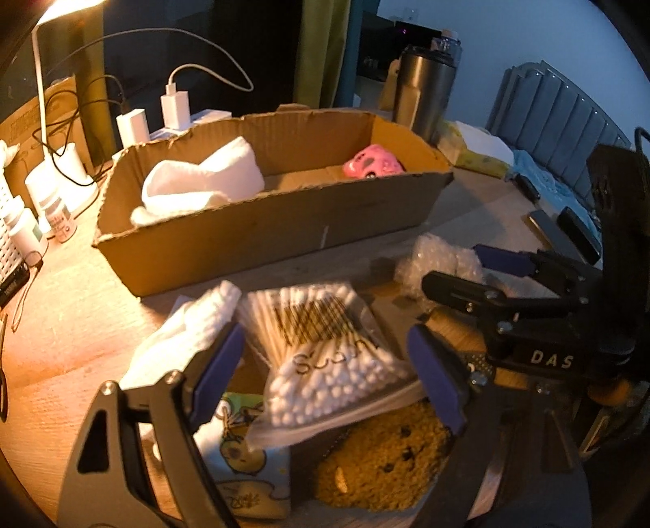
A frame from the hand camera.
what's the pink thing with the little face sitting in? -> it's in the open cardboard box.
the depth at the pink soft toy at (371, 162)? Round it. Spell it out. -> Twenty-two centimetres.
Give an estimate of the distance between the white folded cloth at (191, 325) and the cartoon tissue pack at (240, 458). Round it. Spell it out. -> Seven centimetres.
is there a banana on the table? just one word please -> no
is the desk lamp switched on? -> yes, the lamp is lit.
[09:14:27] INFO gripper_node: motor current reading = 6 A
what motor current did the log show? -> the log showed a motor current of 6 A.
